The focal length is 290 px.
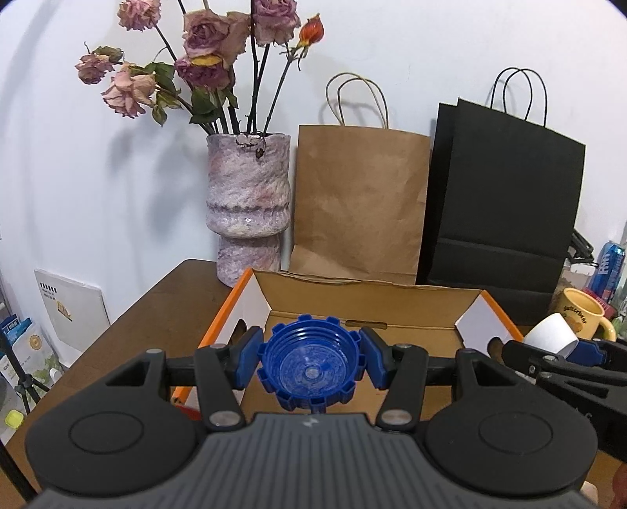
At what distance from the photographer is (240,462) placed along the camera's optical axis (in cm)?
4.4

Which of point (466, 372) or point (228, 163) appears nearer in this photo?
point (466, 372)

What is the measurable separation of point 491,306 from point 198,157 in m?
0.547

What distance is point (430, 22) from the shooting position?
344 millimetres

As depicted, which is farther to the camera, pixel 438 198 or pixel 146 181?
pixel 146 181

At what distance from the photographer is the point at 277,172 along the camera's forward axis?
1.310 feet

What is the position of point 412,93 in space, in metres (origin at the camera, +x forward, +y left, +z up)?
(0.407, -0.166, 0.277)

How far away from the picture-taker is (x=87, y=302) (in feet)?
2.290

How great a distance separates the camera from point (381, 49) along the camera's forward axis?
1.253 ft

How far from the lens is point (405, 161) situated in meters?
0.400

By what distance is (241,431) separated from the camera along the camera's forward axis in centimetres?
5.4

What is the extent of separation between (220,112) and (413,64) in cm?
32.1

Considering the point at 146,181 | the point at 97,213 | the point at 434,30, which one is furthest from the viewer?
the point at 97,213

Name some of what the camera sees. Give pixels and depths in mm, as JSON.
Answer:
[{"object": "brown table", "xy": [156, 309], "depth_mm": 388}, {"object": "open cardboard box", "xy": [368, 286], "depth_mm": 377}, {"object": "black paper bag", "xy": [505, 203], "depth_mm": 351}, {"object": "blue ribbed plastic lid", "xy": [309, 372], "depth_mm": 135}, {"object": "brown paper bag", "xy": [360, 199], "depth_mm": 428}]

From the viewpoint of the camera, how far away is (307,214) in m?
0.463

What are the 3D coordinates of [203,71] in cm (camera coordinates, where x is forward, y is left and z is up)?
(26.0, 12.1, 21.2)

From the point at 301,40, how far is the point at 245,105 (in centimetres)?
26.6

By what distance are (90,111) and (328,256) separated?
2.152 ft
